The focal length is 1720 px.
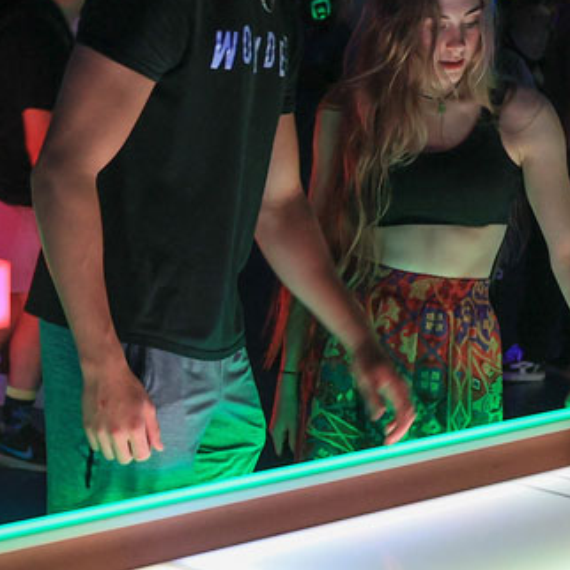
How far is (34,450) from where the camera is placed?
4.73m

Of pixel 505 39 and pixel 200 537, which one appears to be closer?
pixel 200 537

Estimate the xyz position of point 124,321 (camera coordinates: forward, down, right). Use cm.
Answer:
(214, 4, -20)

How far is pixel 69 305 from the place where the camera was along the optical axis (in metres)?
1.98

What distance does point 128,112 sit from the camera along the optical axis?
6.54 feet

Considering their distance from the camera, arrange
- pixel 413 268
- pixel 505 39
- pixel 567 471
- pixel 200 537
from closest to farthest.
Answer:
1. pixel 200 537
2. pixel 567 471
3. pixel 413 268
4. pixel 505 39

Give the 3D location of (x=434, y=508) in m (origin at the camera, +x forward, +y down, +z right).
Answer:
(2.13, 0.28, 0.19)

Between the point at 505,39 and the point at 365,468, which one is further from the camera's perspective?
the point at 505,39

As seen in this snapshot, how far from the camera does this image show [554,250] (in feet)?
8.79

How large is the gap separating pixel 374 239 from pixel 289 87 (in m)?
0.54

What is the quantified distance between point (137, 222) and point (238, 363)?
26 cm

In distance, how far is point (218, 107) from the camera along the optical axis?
6.93 ft

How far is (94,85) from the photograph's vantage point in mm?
1980

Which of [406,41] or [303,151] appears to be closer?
[406,41]

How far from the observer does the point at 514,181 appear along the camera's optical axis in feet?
9.30

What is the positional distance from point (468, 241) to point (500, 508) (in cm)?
76

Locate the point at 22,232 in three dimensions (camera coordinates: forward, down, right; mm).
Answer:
(4816, -146, -731)

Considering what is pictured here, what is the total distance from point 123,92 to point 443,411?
1.01m

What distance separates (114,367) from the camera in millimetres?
1982

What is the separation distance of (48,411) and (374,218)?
0.76 m

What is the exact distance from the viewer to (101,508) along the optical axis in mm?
1876

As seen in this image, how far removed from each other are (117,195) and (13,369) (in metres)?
2.76

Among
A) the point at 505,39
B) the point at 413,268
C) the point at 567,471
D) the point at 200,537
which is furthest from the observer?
the point at 505,39
